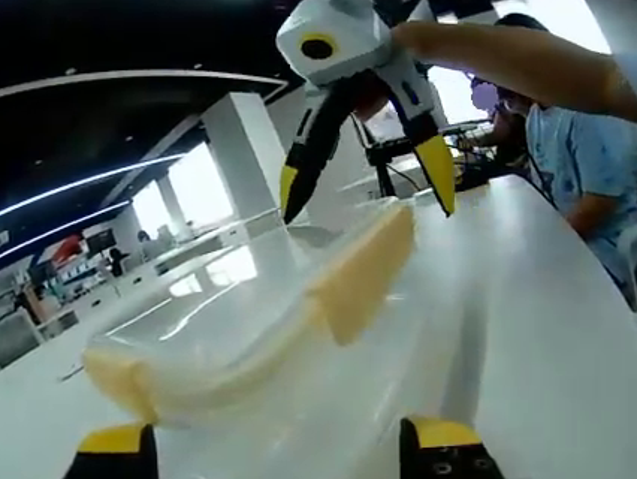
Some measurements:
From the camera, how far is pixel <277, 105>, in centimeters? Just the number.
494.5
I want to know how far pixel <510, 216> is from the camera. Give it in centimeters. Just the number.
33.3
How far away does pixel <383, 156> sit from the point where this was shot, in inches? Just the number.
34.8
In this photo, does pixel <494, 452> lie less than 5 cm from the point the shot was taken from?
no
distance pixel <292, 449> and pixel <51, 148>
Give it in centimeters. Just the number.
444.8
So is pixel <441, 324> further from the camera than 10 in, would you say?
no
